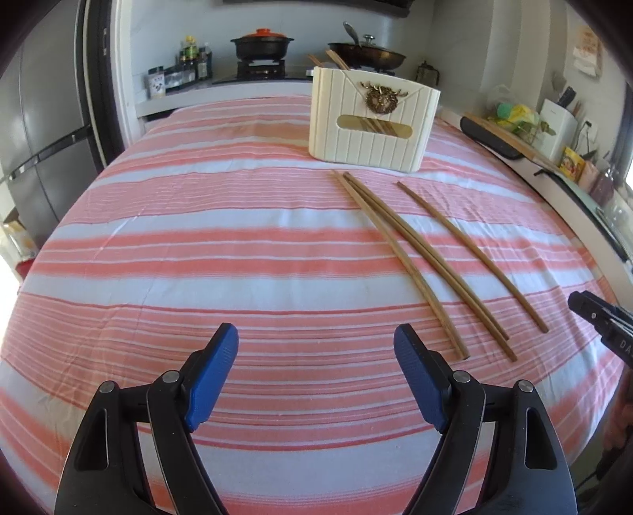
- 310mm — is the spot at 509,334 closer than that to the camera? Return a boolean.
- true
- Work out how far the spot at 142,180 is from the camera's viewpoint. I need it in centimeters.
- It's roughly 25.1cm from the lens.
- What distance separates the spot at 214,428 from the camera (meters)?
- Approximately 0.095m.
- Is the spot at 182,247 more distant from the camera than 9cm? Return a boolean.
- true
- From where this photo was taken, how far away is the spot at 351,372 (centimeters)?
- 12.5cm from the camera.
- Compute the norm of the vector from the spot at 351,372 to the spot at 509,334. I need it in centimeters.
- My estimate is 13.5cm.
